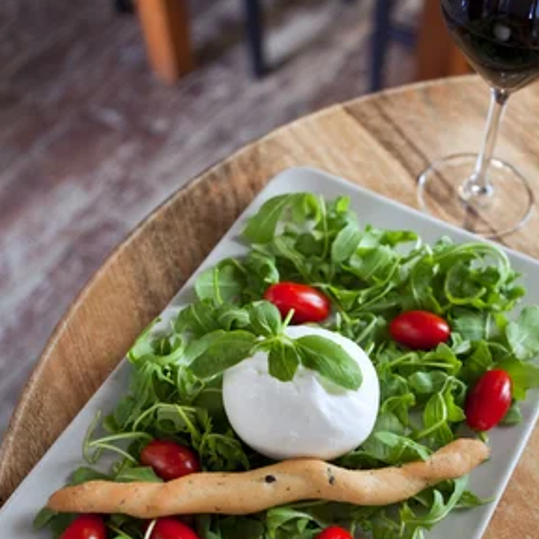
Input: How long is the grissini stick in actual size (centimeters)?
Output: 20.1
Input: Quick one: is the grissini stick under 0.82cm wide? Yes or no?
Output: No
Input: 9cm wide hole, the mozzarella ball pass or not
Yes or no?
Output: Yes
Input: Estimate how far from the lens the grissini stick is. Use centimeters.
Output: 60.9
